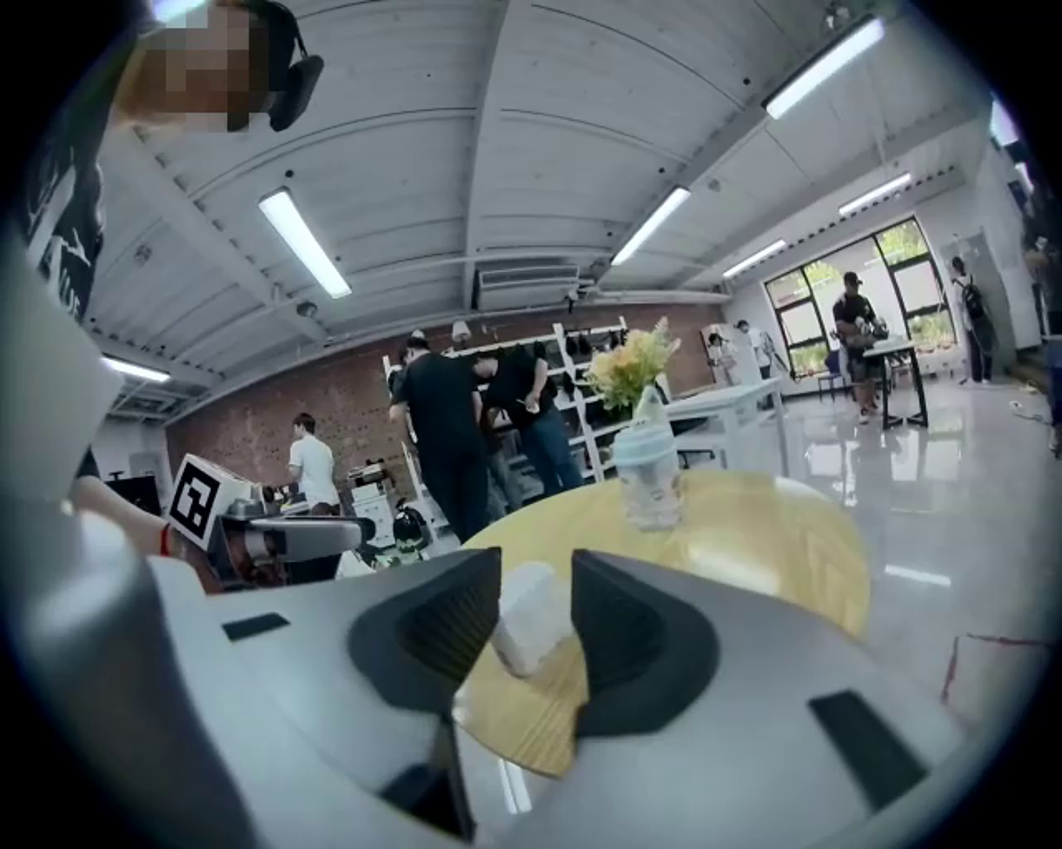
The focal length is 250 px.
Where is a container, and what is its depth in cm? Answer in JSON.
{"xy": [643, 450], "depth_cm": 32.9}
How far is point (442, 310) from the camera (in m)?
3.14
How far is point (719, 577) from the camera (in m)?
0.21
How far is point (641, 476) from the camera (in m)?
0.33
